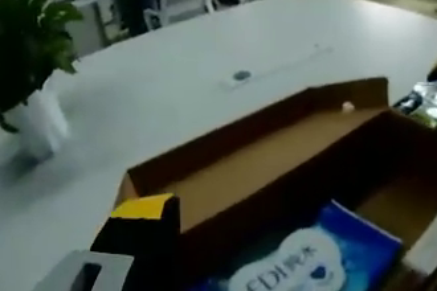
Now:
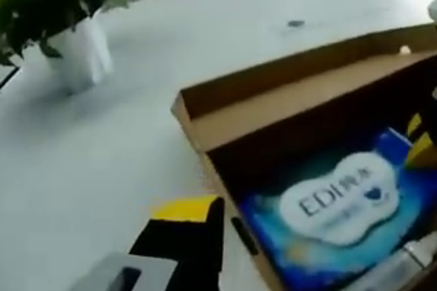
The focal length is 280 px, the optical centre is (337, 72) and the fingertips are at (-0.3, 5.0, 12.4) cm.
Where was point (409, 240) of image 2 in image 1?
out of view
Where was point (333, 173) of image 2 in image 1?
[277, 254]
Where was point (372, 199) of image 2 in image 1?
[316, 279]
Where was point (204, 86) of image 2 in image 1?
[149, 164]
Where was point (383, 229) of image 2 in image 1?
out of view
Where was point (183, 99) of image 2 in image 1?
[130, 180]
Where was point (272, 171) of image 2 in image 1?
[218, 256]
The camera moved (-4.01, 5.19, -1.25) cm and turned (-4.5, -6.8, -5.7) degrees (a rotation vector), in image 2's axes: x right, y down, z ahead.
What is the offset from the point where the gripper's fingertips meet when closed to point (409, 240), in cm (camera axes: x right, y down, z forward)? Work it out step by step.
Same point in image 1: out of view, so can't triangulate
Estimated depth: about 19.5 cm
Right of the camera: about 5.9 cm
Down from the camera: about 13.8 cm
From the fingertips = (right, down, depth) - fingertips = (5.9, 13.8, 19.5) - (-0.3, 5.0, 12.4) = (6.2, 8.8, 7.1) cm
Would closing now pinch that exact spot? no
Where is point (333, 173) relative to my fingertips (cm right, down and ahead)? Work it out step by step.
Same point in image 1: (277, 254)
Lens distortion: too large to triangulate
Estimated depth: about 24.4 cm
Right of the camera: about -0.4 cm
Down from the camera: about 9.3 cm
From the fingertips = (right, down, depth) - fingertips = (-0.4, 9.3, 24.4) - (-0.3, 5.0, 12.4) = (-0.1, 4.3, 12.0) cm
Would closing now pinch that exact spot? no
